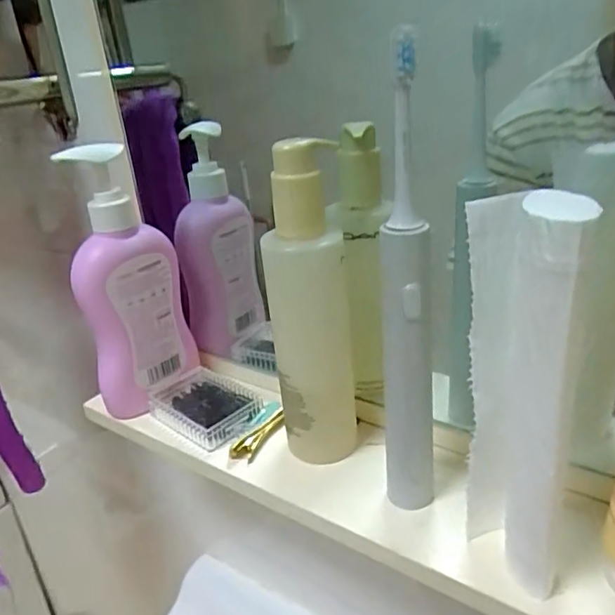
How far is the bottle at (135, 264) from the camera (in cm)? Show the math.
Edges: (88, 144), (147, 412)
True size across the line of sight: about 20.0 cm
Apparent size = sqrt((147 - 88)^2 + (412 - 144)^2) = 274 px
Focal length: about 560 px
Depth = focal length * true size / apparent size = 560 * 20.0 / 274 = 40.9 cm
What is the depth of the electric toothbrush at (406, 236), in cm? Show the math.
Edges: (403, 24), (409, 509)
True size across the line of sight: about 24.1 cm
Apparent size = sqrt((409 - 403)^2 + (509 - 24)^2) = 485 px
Depth = focal length * true size / apparent size = 560 * 24.1 / 485 = 27.8 cm
